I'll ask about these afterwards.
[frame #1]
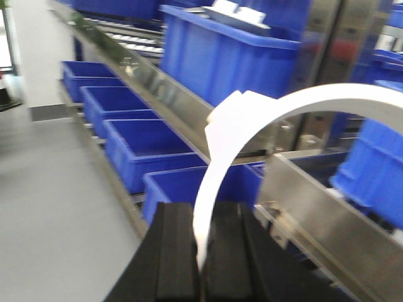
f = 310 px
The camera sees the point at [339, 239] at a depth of 40.4 centimetres.
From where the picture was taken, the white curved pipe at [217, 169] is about 11.1 centimetres away.
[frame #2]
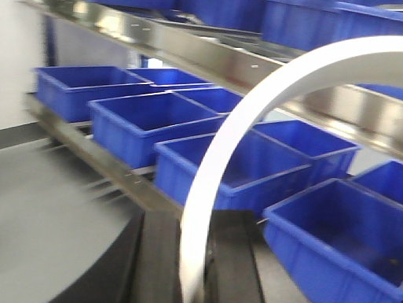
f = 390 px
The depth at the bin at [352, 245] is 132.0 centimetres.
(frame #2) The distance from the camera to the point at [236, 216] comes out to 10.7 centimetres.
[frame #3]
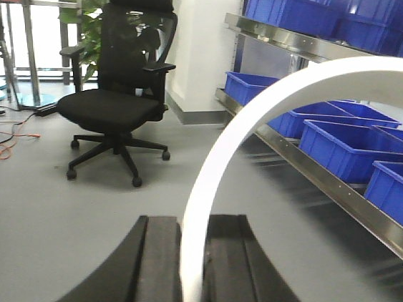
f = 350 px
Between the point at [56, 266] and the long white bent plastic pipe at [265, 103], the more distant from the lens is the point at [56, 266].
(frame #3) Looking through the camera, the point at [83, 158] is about 201.1 centimetres away.
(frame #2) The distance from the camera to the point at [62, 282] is 139.0 centimetres.
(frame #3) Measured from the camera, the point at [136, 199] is 186.2 centimetres away.
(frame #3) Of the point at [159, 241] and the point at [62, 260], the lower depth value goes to the point at [159, 241].
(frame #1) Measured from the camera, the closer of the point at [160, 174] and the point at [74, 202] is the point at [160, 174].
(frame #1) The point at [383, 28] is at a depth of 50.1 centimetres.
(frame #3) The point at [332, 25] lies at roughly 206.3 centimetres from the camera.
